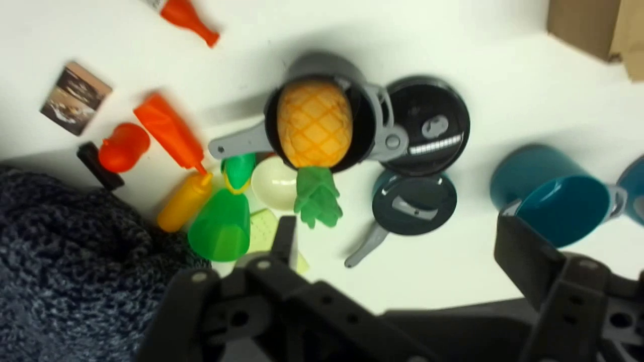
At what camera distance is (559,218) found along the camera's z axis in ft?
1.63

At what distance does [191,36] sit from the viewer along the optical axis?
40.6cm

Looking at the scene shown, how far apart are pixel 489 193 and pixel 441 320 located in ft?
1.63

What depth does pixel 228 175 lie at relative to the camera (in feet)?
1.54

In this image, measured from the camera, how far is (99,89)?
0.43 metres

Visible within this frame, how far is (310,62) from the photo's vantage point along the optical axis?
39.6 centimetres

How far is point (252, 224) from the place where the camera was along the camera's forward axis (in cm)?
56.1

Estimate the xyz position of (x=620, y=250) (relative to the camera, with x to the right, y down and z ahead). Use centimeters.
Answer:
(50.1, 11.6, 62.5)

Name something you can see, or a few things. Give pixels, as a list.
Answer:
- pot [327,65]

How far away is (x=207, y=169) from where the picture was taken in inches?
19.94

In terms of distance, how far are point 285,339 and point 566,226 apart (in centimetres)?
51.0

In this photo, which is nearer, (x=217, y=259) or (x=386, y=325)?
(x=386, y=325)

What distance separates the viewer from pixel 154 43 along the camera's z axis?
0.41 m

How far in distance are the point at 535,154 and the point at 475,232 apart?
6.52 inches

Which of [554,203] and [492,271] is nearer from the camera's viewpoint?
[554,203]

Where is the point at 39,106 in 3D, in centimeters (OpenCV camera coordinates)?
(-34.6, -9.3, 45.1)

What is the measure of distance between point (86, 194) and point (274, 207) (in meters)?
0.27

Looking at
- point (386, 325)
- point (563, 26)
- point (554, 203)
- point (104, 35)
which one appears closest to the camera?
point (386, 325)
